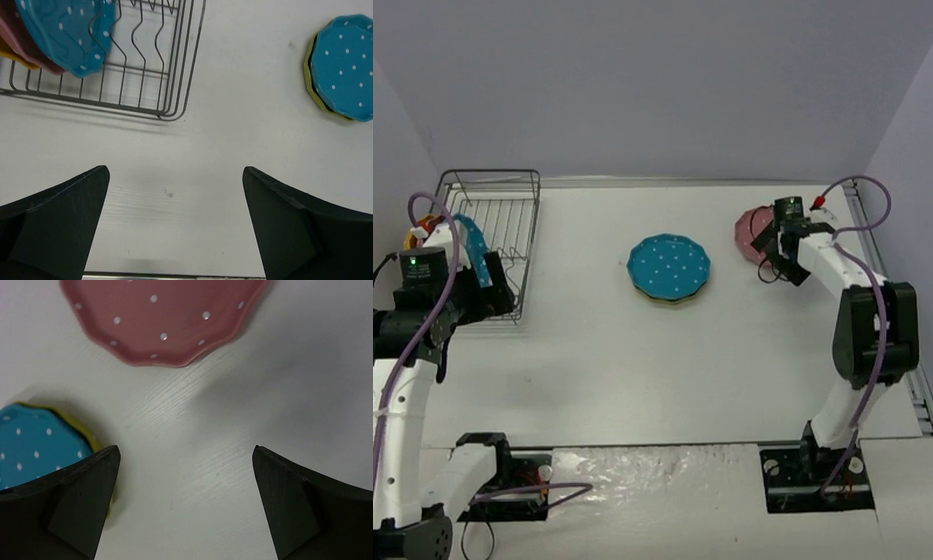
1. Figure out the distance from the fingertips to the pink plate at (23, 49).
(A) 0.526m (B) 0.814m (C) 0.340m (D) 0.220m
D
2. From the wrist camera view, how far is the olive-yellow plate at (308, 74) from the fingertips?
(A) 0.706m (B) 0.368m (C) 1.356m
B
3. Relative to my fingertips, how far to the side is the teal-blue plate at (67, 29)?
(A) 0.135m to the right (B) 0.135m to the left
B
